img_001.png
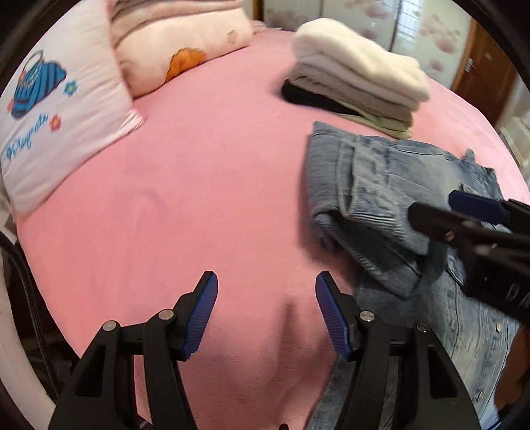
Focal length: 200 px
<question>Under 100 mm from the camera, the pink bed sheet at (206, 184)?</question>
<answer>no</answer>
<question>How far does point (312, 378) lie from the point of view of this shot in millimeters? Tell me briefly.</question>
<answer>Roughly 130 mm from the viewpoint.</answer>
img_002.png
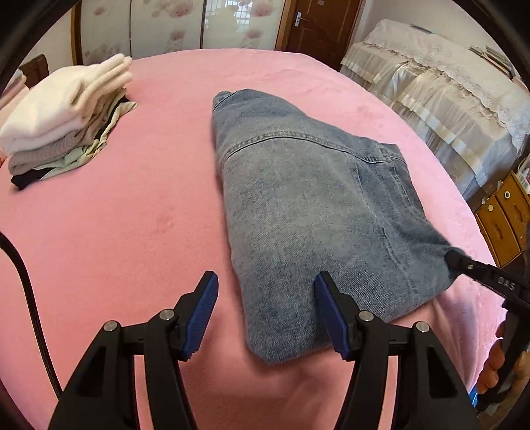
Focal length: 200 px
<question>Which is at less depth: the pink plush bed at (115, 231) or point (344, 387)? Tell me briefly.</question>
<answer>The nearer one is point (344, 387).</answer>
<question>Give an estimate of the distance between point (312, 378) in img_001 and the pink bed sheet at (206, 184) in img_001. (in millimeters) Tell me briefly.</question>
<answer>Roughly 227 mm in a straight line.</answer>
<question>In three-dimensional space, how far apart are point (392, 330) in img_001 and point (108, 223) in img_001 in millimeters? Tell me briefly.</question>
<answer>293 mm</answer>
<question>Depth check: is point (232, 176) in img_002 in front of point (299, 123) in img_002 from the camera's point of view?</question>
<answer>yes</answer>
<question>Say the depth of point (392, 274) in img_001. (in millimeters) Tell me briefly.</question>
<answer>The camera is 151 mm from point (392, 274) in img_001.</answer>
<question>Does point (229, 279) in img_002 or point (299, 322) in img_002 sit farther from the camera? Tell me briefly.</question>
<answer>Farther: point (229, 279) in img_002</answer>
